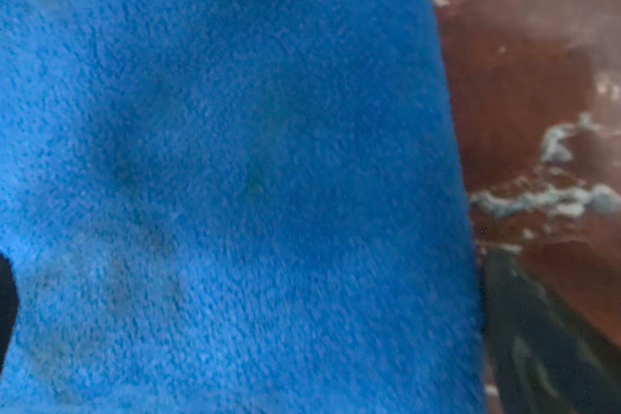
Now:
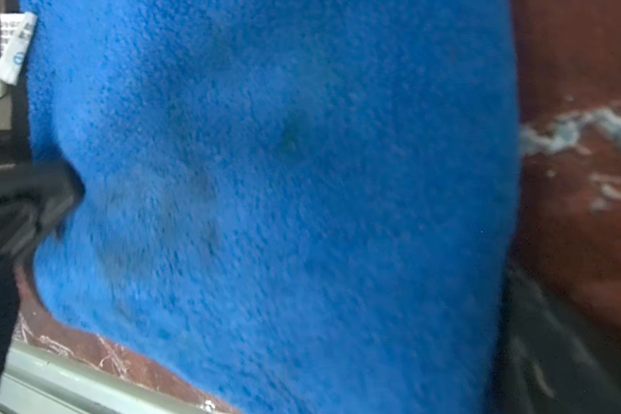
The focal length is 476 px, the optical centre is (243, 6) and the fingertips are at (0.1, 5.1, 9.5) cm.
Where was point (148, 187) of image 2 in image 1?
[92, 257]
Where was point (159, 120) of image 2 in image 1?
[105, 183]
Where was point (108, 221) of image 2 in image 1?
[38, 310]
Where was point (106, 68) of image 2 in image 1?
[45, 131]
